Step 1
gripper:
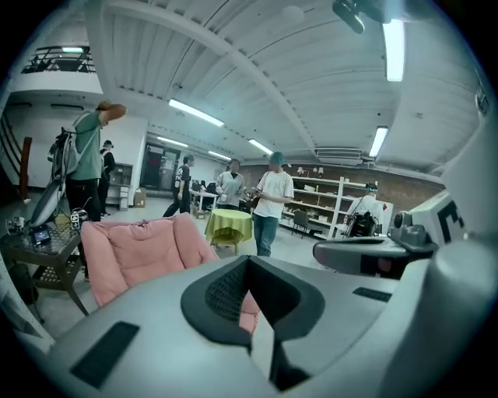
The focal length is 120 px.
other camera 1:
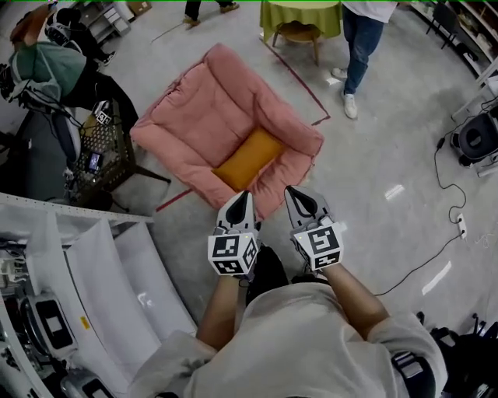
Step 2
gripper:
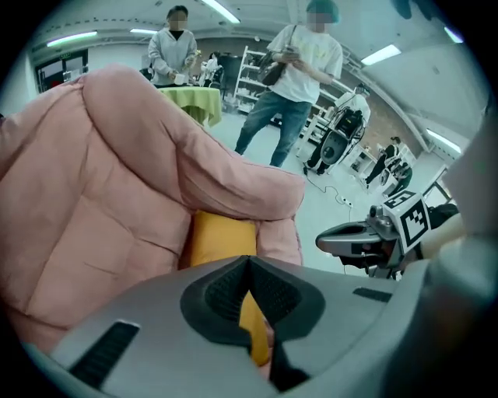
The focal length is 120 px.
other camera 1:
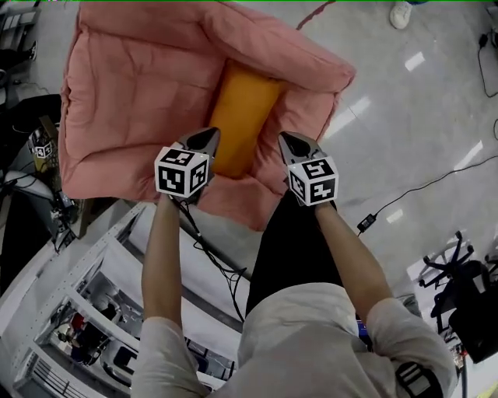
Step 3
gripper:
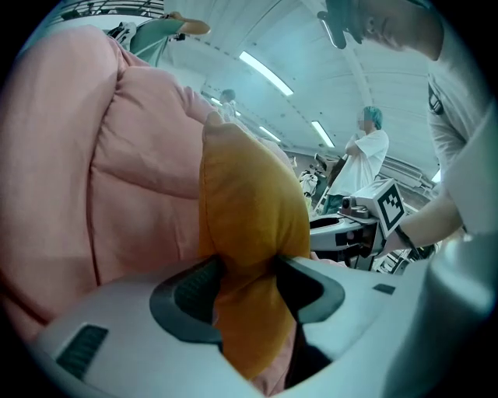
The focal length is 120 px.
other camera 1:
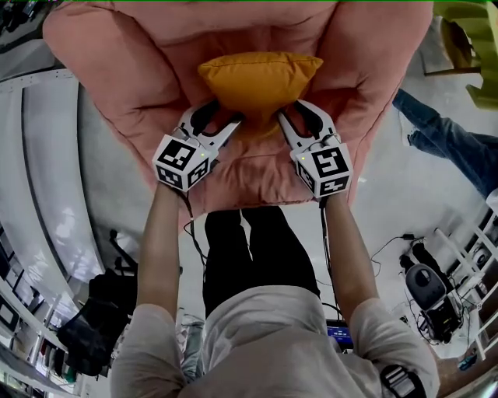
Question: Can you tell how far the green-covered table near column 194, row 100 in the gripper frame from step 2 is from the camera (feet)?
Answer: It's roughly 2.3 feet from the lens.

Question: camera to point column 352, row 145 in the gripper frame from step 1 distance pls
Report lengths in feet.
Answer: That's 8.2 feet.

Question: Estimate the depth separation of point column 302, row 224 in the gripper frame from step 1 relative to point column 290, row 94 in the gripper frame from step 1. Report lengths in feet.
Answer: It's 5.3 feet deeper.

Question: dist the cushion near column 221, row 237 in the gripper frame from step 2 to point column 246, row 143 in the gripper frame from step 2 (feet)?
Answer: ~3.5 feet

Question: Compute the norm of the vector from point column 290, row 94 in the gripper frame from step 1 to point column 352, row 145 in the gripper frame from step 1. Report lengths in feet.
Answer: Just about 7.8 feet.

